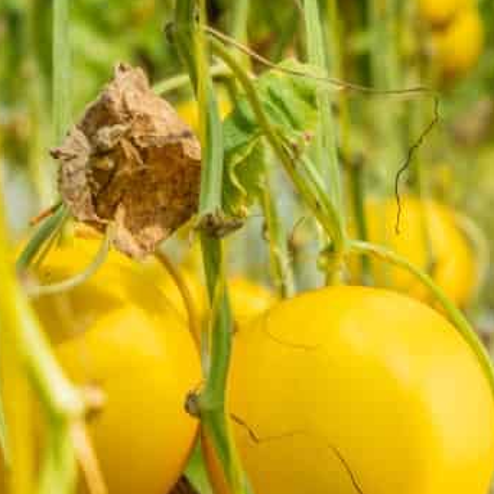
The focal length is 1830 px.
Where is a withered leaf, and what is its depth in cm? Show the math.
Position in the image: (130, 165)
Opposite edges: (117, 65), (142, 257)
Span in pixels = sqrt((142 - 117)^2 + (257 - 65)^2) = 194 px
Real span: about 8.8 cm
Distance = focal length * real span / span in pixels = 1830 * 8.8 / 194 = 83.0 cm
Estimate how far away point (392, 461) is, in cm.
86.1
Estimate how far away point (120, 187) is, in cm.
82.9
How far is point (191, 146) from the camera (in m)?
0.841
